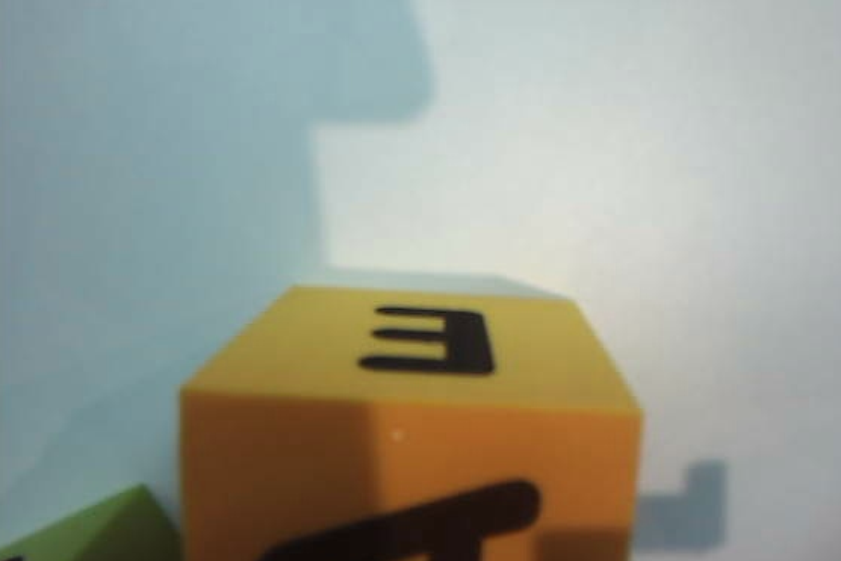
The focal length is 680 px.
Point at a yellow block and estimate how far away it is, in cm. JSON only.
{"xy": [412, 461], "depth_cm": 6.5}
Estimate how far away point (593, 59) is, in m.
0.111
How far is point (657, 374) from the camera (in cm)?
12.3
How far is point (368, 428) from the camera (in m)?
0.064
